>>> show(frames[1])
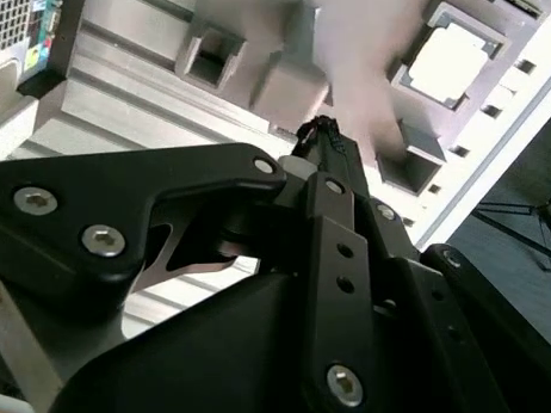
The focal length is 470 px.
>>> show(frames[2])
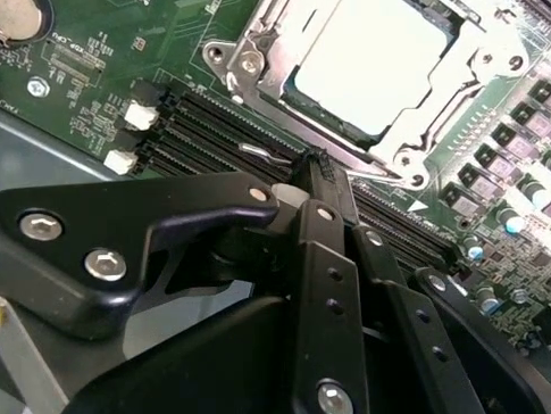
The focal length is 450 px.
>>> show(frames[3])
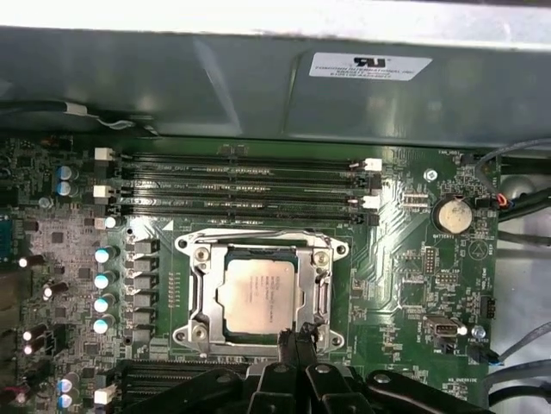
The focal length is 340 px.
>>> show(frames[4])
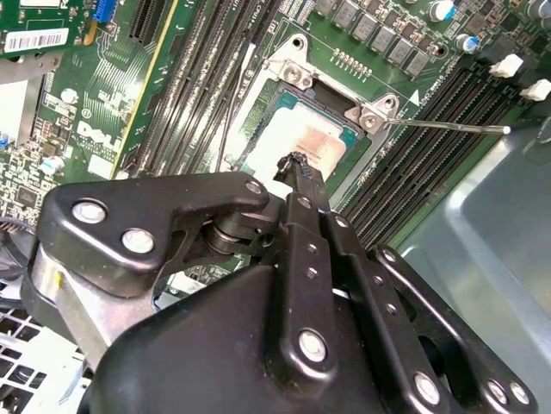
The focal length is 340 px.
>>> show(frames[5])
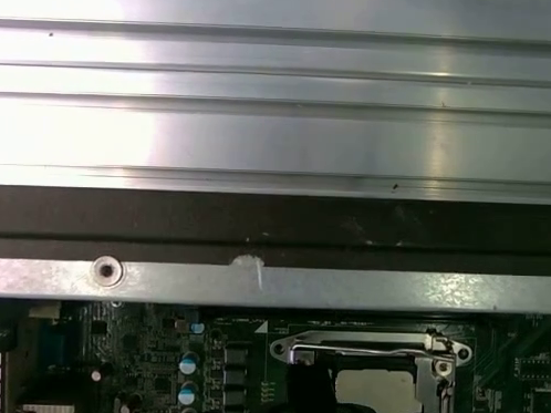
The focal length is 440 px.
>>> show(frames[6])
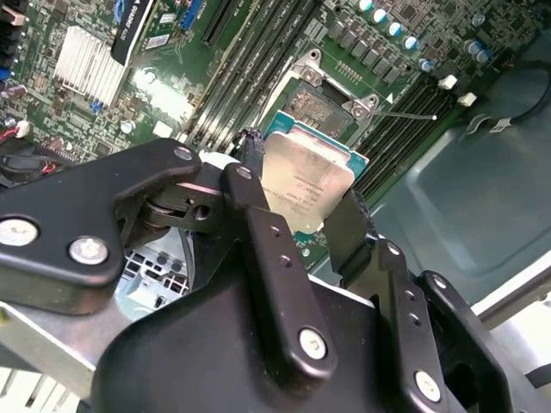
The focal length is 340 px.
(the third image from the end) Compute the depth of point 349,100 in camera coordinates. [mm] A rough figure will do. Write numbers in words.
one hundred seventy-seven millimetres
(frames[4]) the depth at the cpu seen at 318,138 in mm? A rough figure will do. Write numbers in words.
one hundred eighty millimetres
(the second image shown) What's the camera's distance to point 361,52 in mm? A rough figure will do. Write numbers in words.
one hundred fifty-six millimetres
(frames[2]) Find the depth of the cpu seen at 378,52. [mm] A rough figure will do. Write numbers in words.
one hundred fifty-six millimetres
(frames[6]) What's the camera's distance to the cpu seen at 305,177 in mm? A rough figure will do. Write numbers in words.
one hundred fifty-one millimetres
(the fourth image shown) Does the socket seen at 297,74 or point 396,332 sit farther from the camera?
the socket seen at 297,74
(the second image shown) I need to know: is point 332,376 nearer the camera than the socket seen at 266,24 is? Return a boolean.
true
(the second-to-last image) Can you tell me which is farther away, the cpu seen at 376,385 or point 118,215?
the cpu seen at 376,385
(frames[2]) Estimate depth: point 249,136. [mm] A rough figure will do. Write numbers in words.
one hundred eighty millimetres
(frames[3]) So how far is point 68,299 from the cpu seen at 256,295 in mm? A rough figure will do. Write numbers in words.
one hundred sixteen millimetres
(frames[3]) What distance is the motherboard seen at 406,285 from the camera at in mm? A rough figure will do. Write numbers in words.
two hundred ten millimetres
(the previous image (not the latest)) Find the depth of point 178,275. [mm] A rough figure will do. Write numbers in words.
seventy-two millimetres
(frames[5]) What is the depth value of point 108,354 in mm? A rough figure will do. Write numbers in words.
two hundred twenty-three millimetres
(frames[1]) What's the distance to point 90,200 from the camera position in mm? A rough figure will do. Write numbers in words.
eighty-three millimetres
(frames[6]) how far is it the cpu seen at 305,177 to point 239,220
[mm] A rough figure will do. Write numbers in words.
sixty-five millimetres
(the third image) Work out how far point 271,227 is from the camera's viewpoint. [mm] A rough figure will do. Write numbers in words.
two hundred five millimetres
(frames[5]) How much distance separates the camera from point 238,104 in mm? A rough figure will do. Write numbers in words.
two hundred forty-four millimetres
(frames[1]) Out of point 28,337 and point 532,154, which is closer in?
point 28,337
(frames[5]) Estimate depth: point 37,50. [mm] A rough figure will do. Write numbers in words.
two hundred thirty-five millimetres
